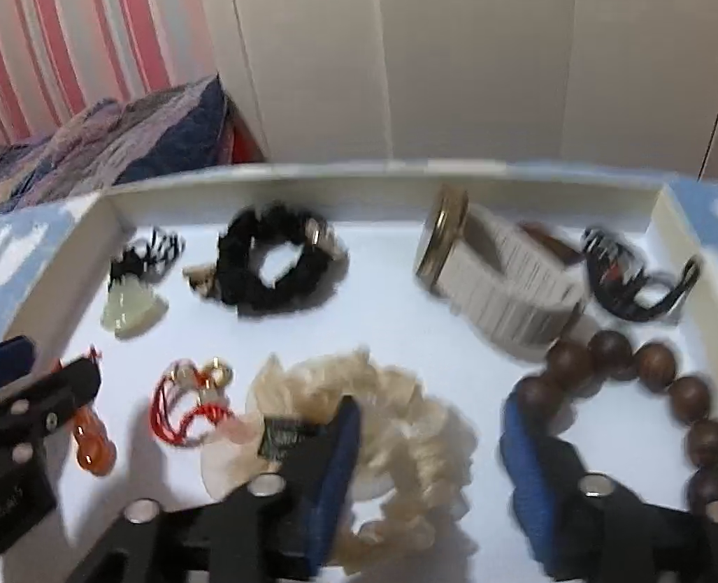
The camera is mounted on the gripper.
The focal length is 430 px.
Between the point at (527, 83) and the point at (524, 461), the one lying at greater depth is the point at (527, 83).
The estimated distance from the point at (701, 88) to the point at (527, 83) is 427 mm.
The actual distance between the point at (524, 461) and the point at (278, 446) is close to 78 mm.
Looking through the camera, the point at (701, 88) is about 660 mm away.
In camera coordinates, the point at (509, 510) has a depth of 121 mm.
The image puts the point at (609, 430) at a depth of 131 mm.
